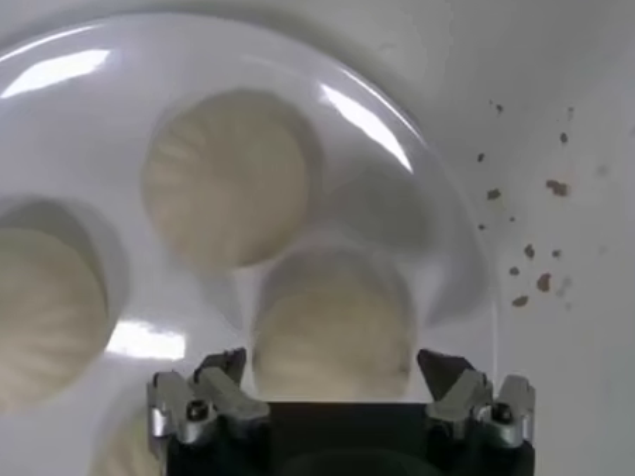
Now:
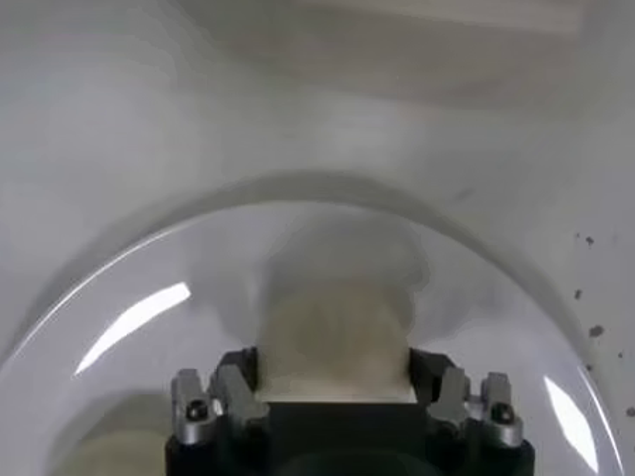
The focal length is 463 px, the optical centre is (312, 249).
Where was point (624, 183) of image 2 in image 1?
[540, 58]
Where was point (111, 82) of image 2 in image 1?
out of view
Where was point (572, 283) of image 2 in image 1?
[477, 148]
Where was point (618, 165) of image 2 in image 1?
[538, 39]
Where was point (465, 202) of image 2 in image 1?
[385, 56]
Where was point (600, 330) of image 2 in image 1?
[497, 193]
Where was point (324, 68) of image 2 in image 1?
out of view
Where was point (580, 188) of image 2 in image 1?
[498, 57]
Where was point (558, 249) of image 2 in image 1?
[468, 114]
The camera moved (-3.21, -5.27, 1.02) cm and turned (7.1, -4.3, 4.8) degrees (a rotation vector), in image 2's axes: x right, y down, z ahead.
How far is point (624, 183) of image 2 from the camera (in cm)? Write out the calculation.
Same point in image 1: (540, 58)
Lens distortion: small
Corrected for the turn = (540, 58) rotated by (-7.1, 4.3, -4.8) degrees = (559, 97)
Parallax in y = 97 - 183 = -86 px
Pixels from centre = 97 - 249 = -152 px
Depth = (focal length · move down - pixels from centre · move ahead) / parallax = (463 · (-5.27) - (-152) · 1.02) / (-86) = (-2440.01 - (-155.04)) / (-86) = -2284.97 / (-86) = 26.6 cm
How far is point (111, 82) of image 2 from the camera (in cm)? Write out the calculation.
Same point in image 1: out of view, so can't triangulate
Estimated depth ≈ 25.4 cm
